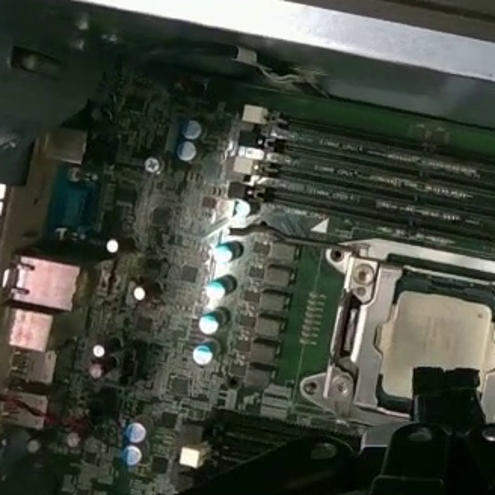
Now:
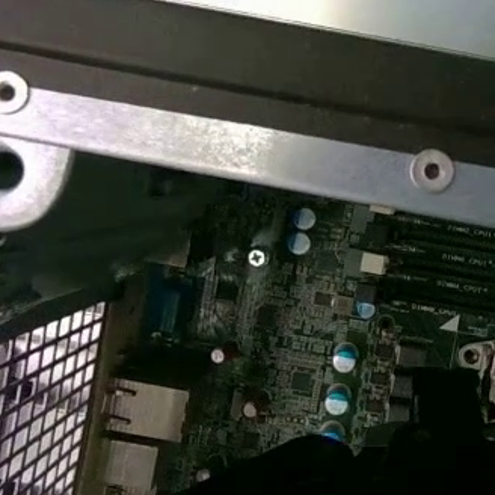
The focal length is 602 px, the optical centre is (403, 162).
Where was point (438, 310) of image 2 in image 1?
[309, 213]
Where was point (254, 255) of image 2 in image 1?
[150, 163]
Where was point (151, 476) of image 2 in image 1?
[46, 339]
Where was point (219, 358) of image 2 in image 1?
[114, 248]
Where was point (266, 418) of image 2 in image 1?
[158, 305]
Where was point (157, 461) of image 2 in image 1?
[52, 327]
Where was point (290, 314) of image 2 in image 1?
[180, 215]
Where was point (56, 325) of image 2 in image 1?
out of view
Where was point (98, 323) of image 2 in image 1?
out of view
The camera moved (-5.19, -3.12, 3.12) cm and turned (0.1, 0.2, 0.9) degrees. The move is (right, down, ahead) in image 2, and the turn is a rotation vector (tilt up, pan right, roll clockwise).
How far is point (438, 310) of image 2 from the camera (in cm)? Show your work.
Same point in image 1: (309, 213)
Lens distortion: small
Without the rotation = (309, 213) rotated by (-0.1, -0.2, -0.9) degrees = (308, 216)
Parallax in x = 308 − 438 = -130 px
Pixels from centre = 308 − 403 = -95 px
Depth = (focal length × move right − pixels from centre × move ahead) / parallax = (602 × (-5.19) − (-95) × 3.12) / (-130) = (-3124.38 − (-296.4)) / (-130) = -2827.98 / (-130) = 21.8 cm
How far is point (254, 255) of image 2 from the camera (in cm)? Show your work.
Same point in image 1: (150, 163)
Lens distortion: small
Without the rotation = (150, 163) rotated by (-0.1, -0.2, -0.9) degrees = (148, 168)
Parallax in x = 148 − 254 = -106 px
Pixels from centre = 148 − 403 = -255 px
Depth = (focal length × move right − pixels from centre × move ahead) / parallax = (602 × (-5.19) − (-255) × 3.12) / (-106) = (-3124.38 − (-795.6)) / (-106) = -2328.78 / (-106) = 22.0 cm
